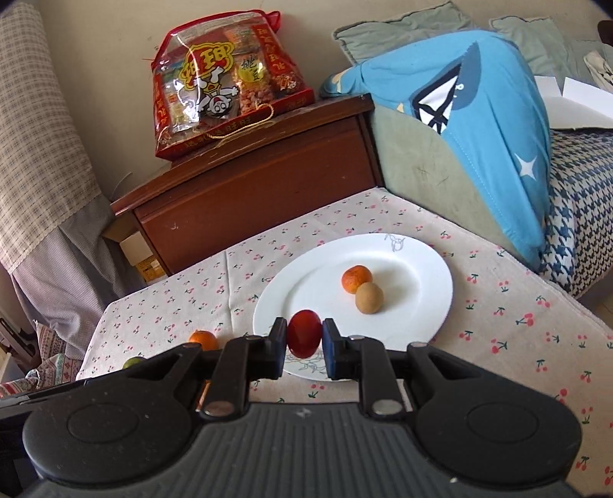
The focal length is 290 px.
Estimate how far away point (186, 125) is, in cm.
56.8
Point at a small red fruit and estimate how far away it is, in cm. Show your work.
Location: (304, 338)
Endpoints: (304, 309), (304, 358)
Apparent span = 358 - 309 = 49 px
Actual span ~ 2.5 cm
Distance from the camera = focal length * actual span / apparent span = 290 * 2.5 / 49 = 14.8 cm
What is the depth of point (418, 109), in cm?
27.8
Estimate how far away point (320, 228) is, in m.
0.432
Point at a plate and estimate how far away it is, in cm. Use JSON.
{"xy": [306, 283], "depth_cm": 32.6}
